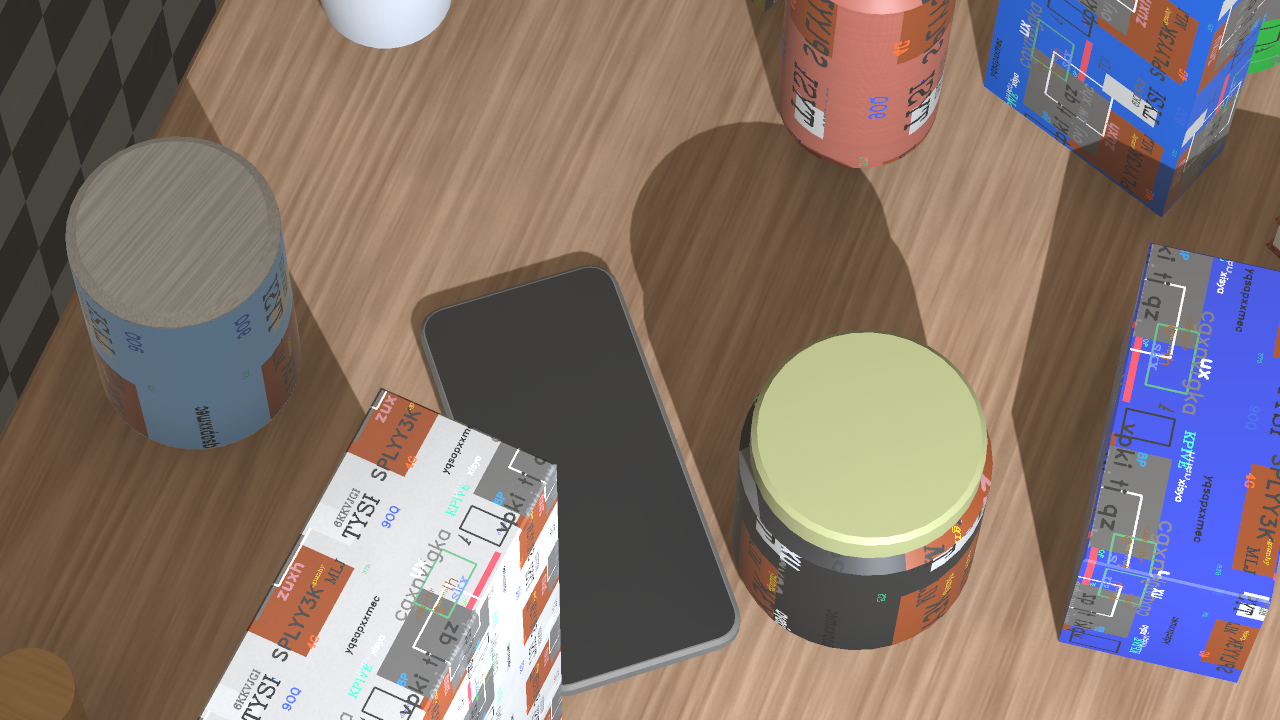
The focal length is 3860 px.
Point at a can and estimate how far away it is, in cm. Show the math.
Location: (185, 291)
Edge pixels: (82, 309), (289, 276)
Size in the image = sqrt((289 - 82)^2 + (309 - 276)^2) = 210 px
Physical size: about 7.2 cm
Distance from the camera = focal length * physical size / size in the image = 3860 * 7.2 / 210 = 132.3 cm
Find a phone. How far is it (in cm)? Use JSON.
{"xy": [611, 457], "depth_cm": 140.0}
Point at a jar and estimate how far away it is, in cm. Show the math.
Location: (861, 489)
Edge pixels: (737, 476), (985, 503)
Size in the image = sqrt((985 - 737)^2 + (503 - 476)^2) = 249 px
Physical size: about 8.5 cm
Distance from the camera = focal length * physical size / size in the image = 3860 * 8.5 / 249 = 131.8 cm
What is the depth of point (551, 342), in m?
1.419
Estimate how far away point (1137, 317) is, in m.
1.349
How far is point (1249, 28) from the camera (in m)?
1.368
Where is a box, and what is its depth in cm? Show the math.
Location: (1186, 472)
Edge pixels: (1155, 663), (1241, 262)
Size in the image = sqrt((1241 - 1155)^2 + (663 - 262)^2) = 410 px
Physical size: about 14.5 cm
Distance from the camera = focal length * physical size / size in the image = 3860 * 14.5 / 410 = 136.5 cm
